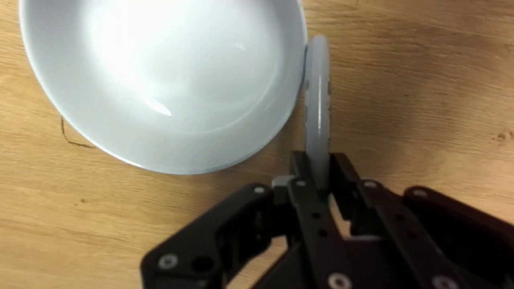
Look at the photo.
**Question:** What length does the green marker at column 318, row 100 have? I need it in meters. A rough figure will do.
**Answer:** 0.09 metres

